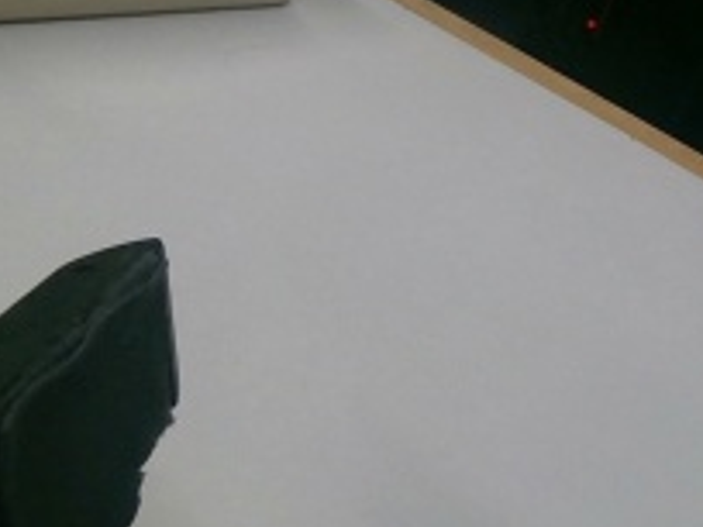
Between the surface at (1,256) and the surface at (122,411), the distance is 19 cm.
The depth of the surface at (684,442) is 25 cm.
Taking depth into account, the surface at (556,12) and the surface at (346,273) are 172 cm apart.
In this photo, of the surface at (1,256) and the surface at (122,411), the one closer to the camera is the surface at (122,411).
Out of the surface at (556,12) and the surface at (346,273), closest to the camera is the surface at (346,273).
